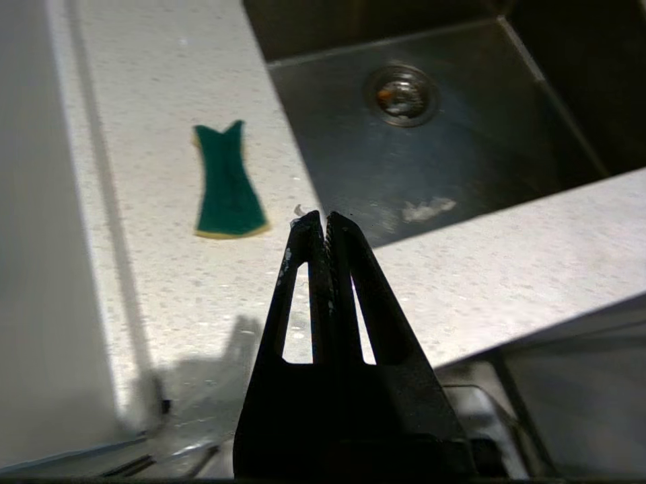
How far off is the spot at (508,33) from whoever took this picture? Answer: Close to 77.8 centimeters.
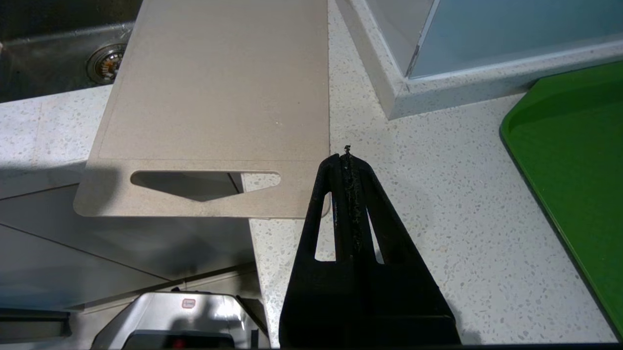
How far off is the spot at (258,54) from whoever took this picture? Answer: Close to 37.7 centimeters.
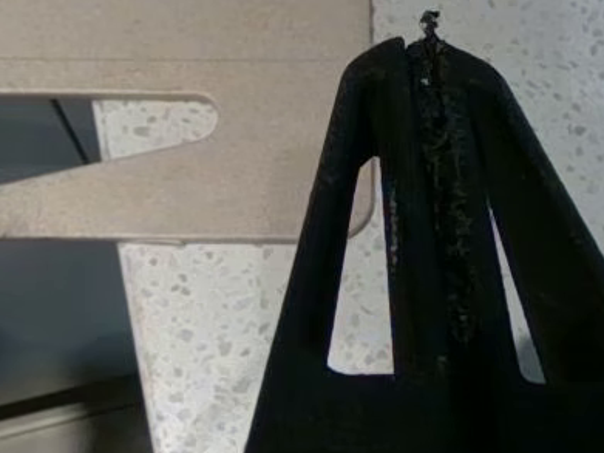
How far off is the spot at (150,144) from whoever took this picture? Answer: Close to 31.2 centimeters.
